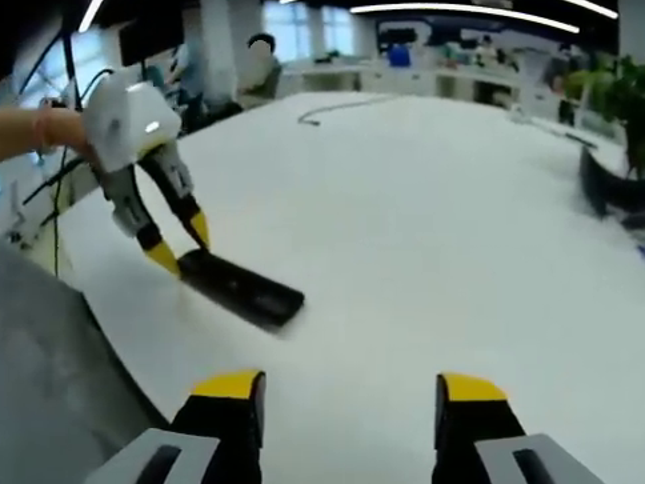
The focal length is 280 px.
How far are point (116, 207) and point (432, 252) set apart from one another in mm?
304

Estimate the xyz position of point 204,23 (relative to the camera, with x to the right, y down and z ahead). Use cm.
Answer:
(-151.2, -263.2, 246.0)

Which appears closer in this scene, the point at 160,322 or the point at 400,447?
the point at 400,447

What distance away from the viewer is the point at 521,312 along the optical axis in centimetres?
18.7

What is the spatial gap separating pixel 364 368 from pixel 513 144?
1.888 ft

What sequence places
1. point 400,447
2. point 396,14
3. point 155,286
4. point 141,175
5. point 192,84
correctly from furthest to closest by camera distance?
point 396,14
point 192,84
point 141,175
point 155,286
point 400,447

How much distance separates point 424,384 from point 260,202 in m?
0.306

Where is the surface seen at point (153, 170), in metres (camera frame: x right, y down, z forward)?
(-0.168, -0.069, 0.238)

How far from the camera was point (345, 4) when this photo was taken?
13.986 ft

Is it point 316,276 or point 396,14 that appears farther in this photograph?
point 396,14

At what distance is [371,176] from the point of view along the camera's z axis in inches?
15.91

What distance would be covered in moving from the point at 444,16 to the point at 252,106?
14.206 feet

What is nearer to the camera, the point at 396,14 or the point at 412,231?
the point at 412,231

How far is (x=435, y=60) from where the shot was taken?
2.510 meters

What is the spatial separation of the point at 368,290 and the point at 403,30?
548.6cm

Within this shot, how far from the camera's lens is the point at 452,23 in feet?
11.695

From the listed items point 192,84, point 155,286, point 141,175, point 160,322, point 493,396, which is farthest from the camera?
point 192,84

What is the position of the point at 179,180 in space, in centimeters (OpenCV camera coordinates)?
(-14.4, -6.0, 25.3)

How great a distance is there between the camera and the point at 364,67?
2426 millimetres

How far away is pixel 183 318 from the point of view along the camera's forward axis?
0.761ft

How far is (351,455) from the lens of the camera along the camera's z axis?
5.19 inches

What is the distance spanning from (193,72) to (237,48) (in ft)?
3.583

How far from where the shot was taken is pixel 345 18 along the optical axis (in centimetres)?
450.0
